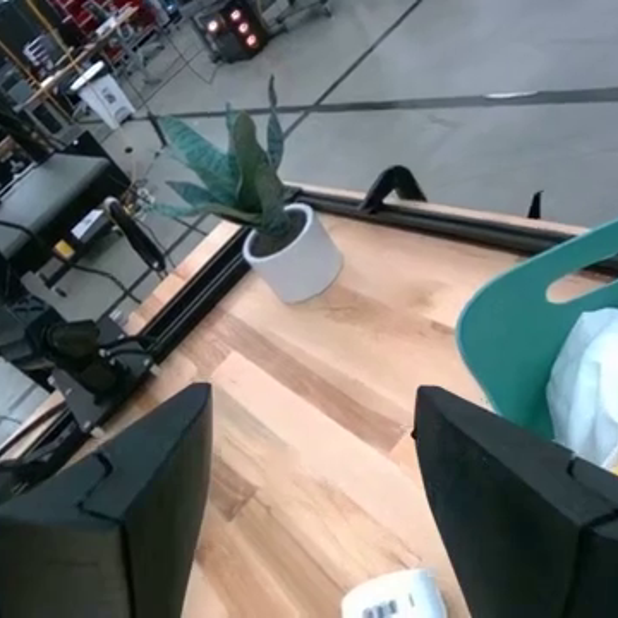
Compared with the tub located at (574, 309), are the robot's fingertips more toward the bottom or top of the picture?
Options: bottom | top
bottom
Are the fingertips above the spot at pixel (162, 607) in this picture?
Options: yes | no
yes
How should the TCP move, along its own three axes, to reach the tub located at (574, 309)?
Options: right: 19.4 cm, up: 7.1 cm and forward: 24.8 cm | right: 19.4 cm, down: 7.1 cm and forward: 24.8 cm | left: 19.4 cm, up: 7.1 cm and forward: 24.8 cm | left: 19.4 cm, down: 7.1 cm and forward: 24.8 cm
right: 19.4 cm, down: 7.1 cm and forward: 24.8 cm
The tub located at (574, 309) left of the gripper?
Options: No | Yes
No
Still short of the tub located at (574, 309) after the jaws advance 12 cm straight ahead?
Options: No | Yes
Yes
